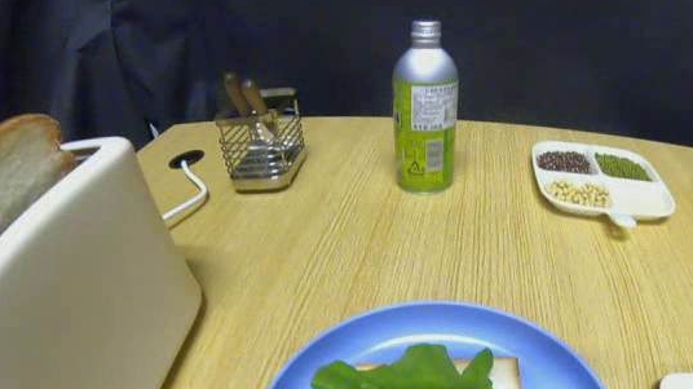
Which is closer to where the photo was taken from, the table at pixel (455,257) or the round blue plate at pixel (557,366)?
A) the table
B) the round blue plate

B)

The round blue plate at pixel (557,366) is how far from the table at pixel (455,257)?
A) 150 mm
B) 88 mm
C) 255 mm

A)

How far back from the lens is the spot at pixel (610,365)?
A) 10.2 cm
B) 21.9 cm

B)

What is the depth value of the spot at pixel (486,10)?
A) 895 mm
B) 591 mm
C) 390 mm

B)

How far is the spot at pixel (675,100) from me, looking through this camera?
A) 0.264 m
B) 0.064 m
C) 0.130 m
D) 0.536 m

D)

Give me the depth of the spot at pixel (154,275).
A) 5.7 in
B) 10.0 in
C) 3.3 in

B)

